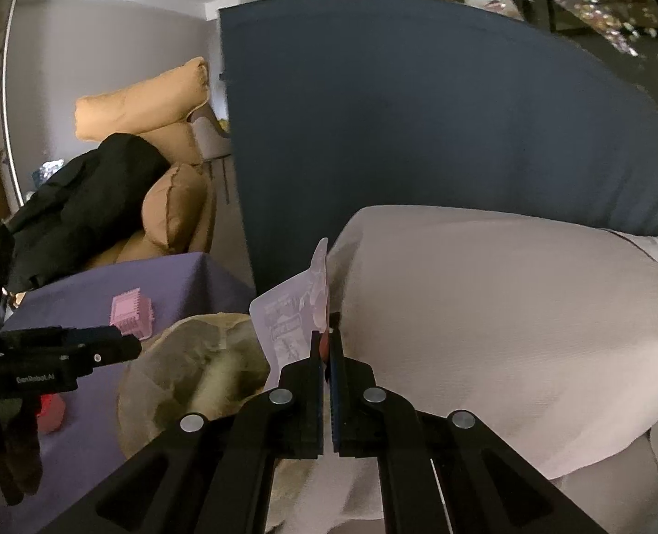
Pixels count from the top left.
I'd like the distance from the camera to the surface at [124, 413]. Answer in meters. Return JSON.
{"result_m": 0.188}
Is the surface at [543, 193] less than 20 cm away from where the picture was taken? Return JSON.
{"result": false}
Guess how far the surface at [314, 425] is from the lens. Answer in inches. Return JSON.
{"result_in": 2.8}
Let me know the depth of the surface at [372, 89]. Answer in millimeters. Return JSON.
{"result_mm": 264}
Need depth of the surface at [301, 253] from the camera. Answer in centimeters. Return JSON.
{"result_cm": 39.5}
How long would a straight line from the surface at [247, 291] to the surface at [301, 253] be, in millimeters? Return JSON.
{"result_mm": 212}
